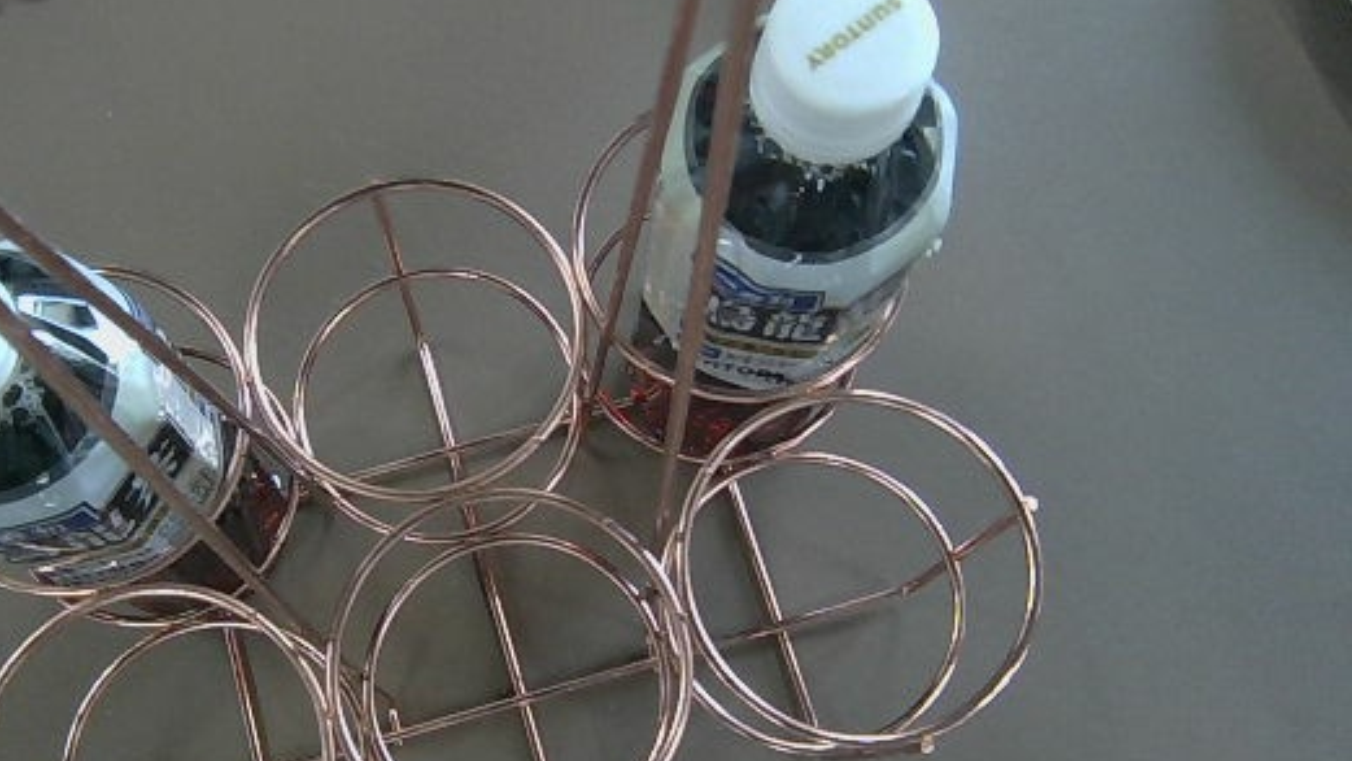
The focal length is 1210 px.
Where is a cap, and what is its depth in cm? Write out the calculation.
Position in the image: (852, 42)
Endpoints: (761, 35), (924, 89)
Apparent span = √((924 - 761)² + (89 - 35)²) = 172 px
Actual span ≈ 3.0 cm
Distance from the camera = focal length · actual span / apparent span = 1210 · 3.0 / 172 = 21.1 cm
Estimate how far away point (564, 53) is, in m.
0.452
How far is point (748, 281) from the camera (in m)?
0.248
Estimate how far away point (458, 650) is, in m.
0.399
